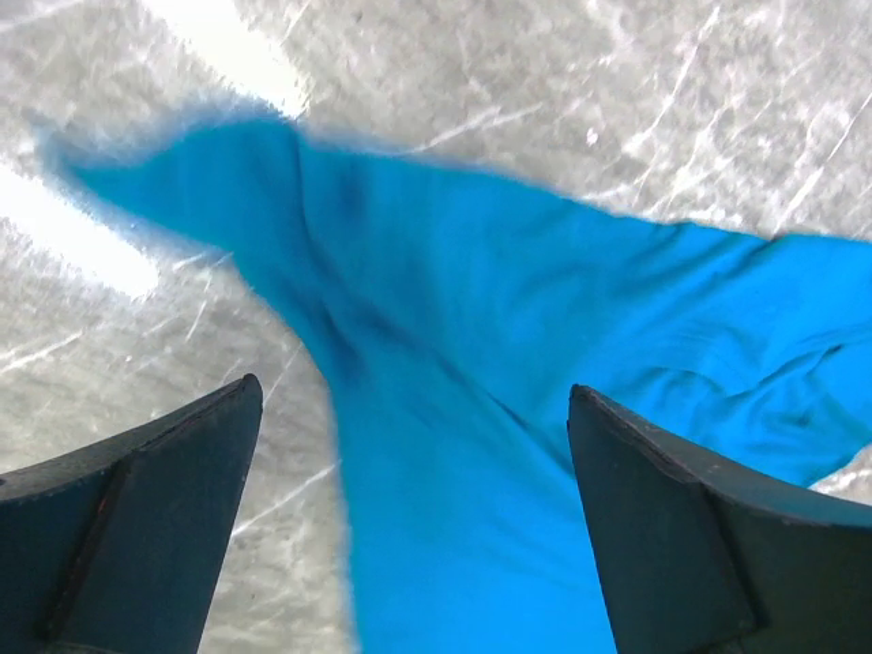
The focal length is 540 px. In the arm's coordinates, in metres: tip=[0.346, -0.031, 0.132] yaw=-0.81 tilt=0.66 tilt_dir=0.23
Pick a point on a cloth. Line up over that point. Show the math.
Cloth: at (453, 296)
Where the gripper would land: (332, 292)
Gap right in the picture ~ 0.062 m
Gap up in the picture ~ -0.006 m
Picture right, in the arm's axes = (cos(yaw), sin(yaw)) = (cos(-0.81), sin(-0.81)) = (0.689, -0.724)
Picture up, in the arm's axes = (-sin(yaw), cos(yaw)) = (0.724, 0.689)
Move = gap right * picture right + gap up * picture up = 0.062 * (0.689, -0.724) + (-0.006) * (0.724, 0.689) = (0.038, -0.049) m
New position = tip + move = (0.346, -0.031) + (0.038, -0.049) = (0.384, -0.080) m
Length of the move = sqrt(0.038**2 + (-0.049)**2) = 0.062 m
Already lined up (within 0.02 m)? 0.062 >= 0.02, so no
